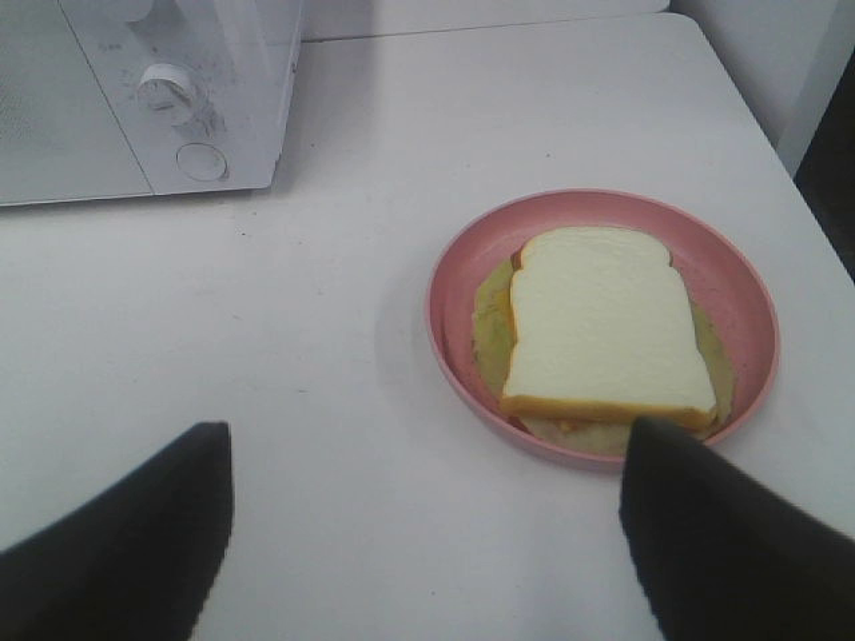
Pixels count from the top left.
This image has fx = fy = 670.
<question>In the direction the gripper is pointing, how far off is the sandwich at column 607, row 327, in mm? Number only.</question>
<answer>237</answer>
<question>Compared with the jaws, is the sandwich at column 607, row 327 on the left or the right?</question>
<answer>right</answer>
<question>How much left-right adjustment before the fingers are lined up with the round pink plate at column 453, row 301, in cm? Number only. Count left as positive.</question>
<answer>-2.4</answer>
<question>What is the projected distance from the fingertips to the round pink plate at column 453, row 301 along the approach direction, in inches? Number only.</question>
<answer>12.0</answer>
